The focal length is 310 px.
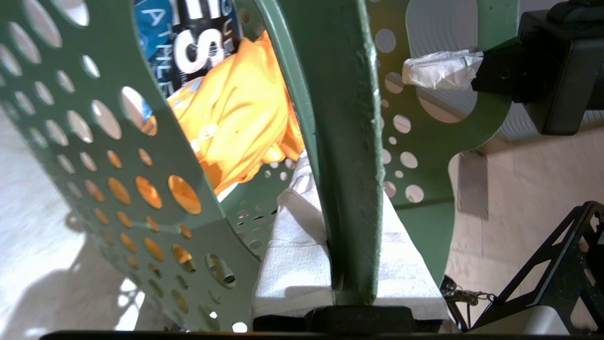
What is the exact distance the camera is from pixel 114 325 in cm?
51.7

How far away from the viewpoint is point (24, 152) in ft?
1.72

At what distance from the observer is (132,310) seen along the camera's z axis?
53.2cm

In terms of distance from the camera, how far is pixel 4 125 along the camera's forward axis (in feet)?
1.71
